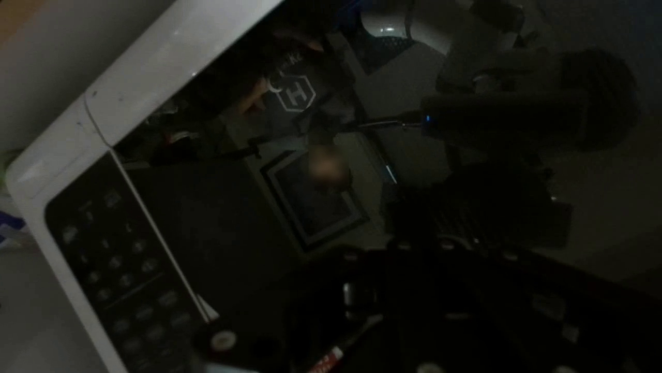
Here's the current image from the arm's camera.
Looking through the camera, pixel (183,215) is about 229 mm away.
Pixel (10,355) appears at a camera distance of 307 mm.
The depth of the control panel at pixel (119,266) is 242 mm.
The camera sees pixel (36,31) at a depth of 201 mm.
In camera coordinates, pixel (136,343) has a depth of 245 mm.
